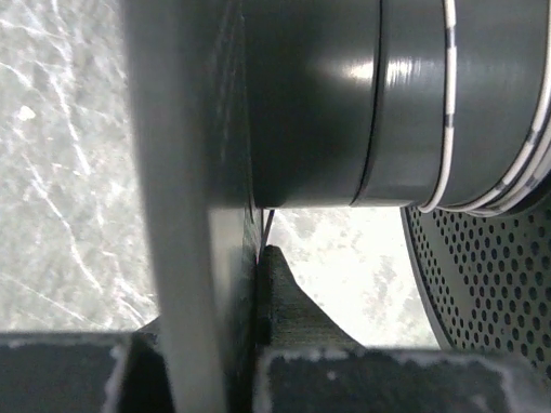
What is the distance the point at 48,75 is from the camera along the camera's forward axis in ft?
1.220

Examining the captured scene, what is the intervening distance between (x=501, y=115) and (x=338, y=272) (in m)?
0.306

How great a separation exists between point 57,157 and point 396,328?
0.317 metres

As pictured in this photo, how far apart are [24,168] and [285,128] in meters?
0.371

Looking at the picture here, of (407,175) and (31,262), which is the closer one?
(407,175)

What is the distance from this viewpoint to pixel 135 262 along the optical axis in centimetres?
40.1

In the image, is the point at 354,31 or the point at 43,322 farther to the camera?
the point at 43,322

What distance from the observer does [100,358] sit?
0.034m

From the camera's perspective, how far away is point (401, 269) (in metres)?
0.383

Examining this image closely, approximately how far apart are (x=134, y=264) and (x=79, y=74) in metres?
0.162

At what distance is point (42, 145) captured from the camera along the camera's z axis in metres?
0.385

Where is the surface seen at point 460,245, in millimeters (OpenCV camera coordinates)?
(54, 11, 136)

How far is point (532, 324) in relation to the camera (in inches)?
4.04

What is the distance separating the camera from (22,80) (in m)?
0.375

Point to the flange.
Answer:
(188, 151)

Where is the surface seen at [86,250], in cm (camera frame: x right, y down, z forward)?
(-16.3, 3.8, 40.2)

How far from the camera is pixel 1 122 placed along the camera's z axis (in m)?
0.384

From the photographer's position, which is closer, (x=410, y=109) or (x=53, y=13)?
(x=410, y=109)
